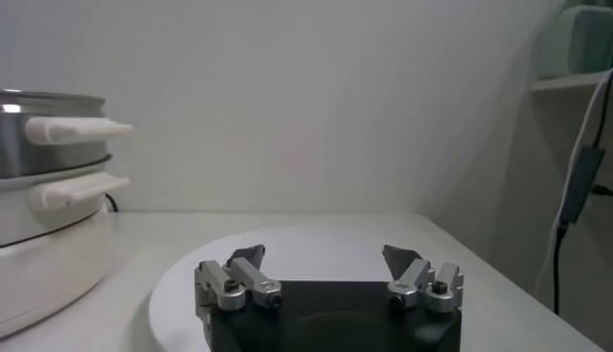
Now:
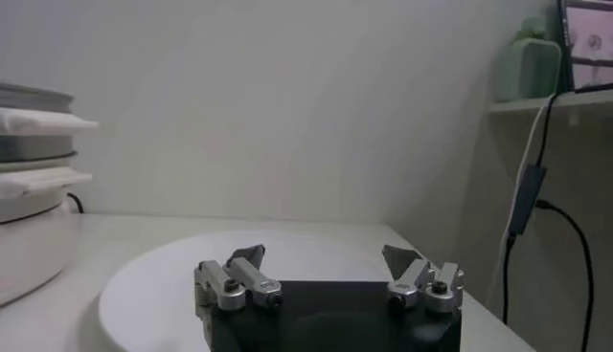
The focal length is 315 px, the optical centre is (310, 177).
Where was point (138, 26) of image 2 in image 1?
[160, 20]
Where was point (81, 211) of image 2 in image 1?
[116, 210]
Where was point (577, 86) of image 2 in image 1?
out of view
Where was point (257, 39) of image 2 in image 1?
[281, 26]
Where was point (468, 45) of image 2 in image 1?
[509, 18]
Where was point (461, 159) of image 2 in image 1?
[500, 142]
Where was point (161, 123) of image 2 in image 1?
[188, 119]
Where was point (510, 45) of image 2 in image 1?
[557, 15]
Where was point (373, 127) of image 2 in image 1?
[405, 113]
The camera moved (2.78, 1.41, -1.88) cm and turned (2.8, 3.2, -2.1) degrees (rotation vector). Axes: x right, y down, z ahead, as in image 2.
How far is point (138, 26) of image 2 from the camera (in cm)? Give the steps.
In image 1: (160, 20)
Lens distortion: small
Without the rotation = (160, 20) rotated by (-2.8, -3.2, 2.1) degrees = (147, 29)
Parallax in x = 147 − 138 = 9 px, too small to triangulate
Depth ≈ 59.5 cm
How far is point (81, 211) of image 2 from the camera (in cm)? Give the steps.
In image 1: (116, 210)
Lens distortion: small
Without the rotation = (116, 210) rotated by (-2.8, -3.2, 2.1) degrees = (88, 219)
Parallax in y = 219 − 211 = 8 px, too small to triangulate
Depth ≈ 63.6 cm
